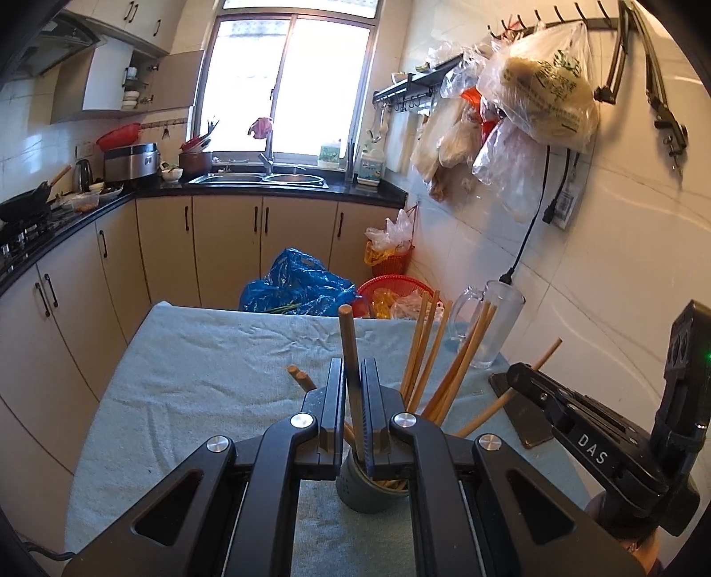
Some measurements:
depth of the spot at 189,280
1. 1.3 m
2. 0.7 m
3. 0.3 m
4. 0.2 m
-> 1.
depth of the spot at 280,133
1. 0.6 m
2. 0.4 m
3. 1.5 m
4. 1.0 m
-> 3.
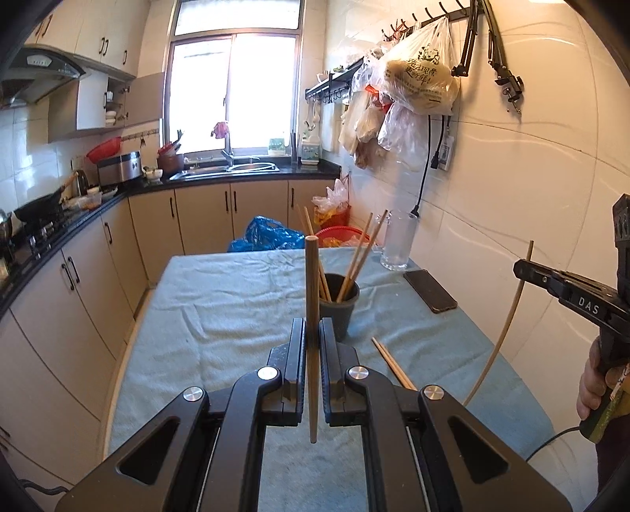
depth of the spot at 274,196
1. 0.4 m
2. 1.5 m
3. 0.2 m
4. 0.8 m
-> 2.
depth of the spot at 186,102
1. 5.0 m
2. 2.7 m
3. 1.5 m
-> 3.
